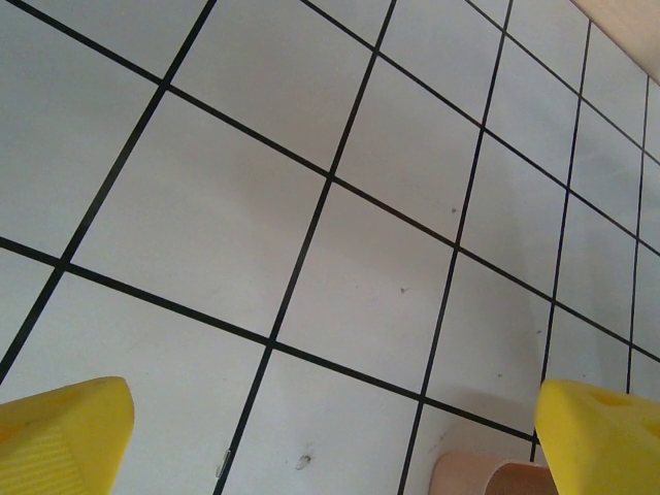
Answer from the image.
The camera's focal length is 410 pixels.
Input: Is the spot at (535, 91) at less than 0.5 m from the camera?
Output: Yes
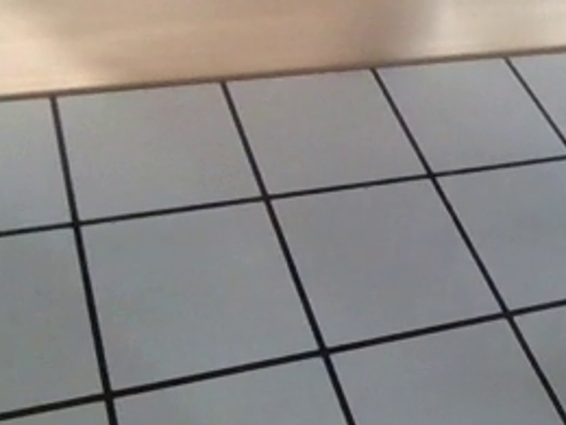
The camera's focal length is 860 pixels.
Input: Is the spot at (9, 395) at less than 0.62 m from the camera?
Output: Yes
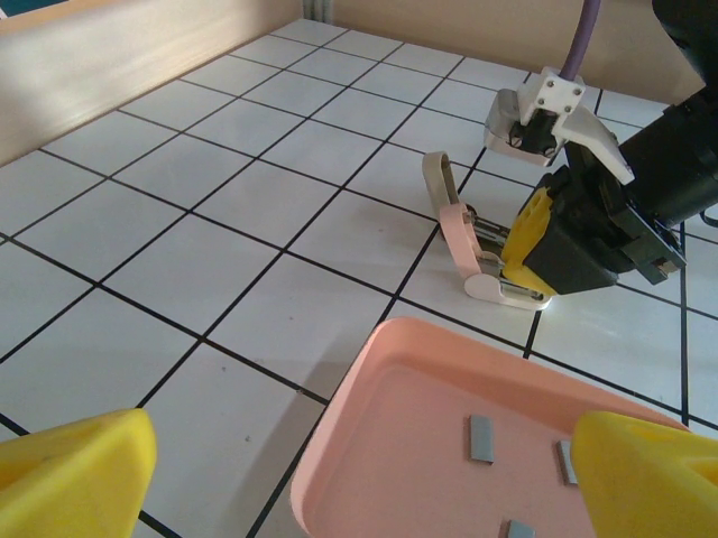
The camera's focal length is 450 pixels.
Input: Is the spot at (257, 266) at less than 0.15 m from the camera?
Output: No
